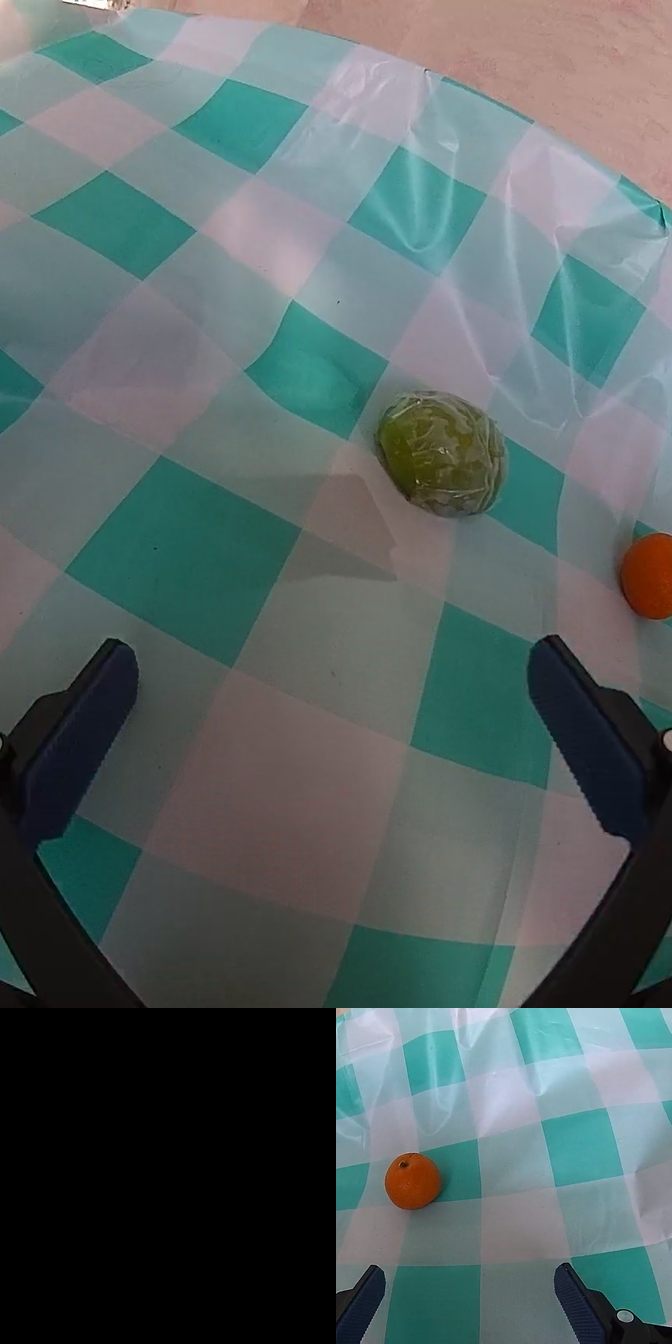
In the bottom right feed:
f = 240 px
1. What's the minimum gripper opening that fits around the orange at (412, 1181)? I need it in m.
0.044
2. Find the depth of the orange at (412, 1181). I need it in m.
0.168
